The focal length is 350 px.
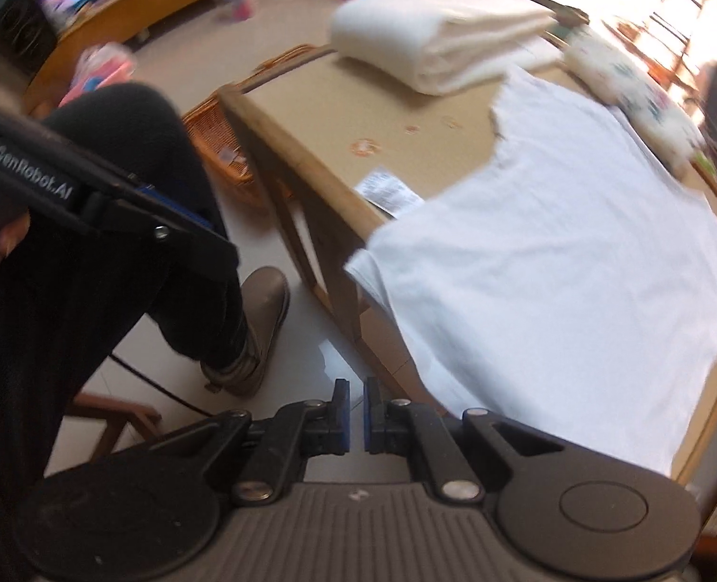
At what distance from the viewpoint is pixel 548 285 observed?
19.6cm

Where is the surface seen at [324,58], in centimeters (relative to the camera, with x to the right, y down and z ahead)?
(-3.3, -22.6, 28.6)

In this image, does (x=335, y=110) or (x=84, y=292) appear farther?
(x=335, y=110)

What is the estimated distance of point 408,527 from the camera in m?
0.04

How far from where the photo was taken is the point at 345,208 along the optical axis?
0.697ft

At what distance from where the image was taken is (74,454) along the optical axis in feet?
1.87

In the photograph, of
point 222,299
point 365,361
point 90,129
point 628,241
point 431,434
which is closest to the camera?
point 431,434

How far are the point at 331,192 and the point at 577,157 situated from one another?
0.20 m

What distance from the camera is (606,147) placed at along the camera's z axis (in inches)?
9.45

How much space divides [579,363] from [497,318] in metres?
0.06

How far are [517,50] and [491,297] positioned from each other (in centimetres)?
28.3

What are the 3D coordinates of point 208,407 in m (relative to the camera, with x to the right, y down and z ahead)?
(-0.299, 0.230, 0.628)

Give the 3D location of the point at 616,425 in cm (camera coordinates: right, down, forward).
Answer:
(15.9, 8.1, 16.1)

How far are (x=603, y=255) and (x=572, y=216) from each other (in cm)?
3.6

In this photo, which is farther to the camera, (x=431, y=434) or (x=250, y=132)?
(x=250, y=132)

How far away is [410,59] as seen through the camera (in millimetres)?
217

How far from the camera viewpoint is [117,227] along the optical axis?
0.298ft

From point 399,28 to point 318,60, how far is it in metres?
0.10

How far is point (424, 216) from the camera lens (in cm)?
20.9

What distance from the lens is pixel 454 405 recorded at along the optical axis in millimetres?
182

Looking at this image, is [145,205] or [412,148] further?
[412,148]

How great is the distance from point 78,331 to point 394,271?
22.1 cm

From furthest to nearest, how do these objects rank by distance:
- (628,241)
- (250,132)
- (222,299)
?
(222,299) → (250,132) → (628,241)
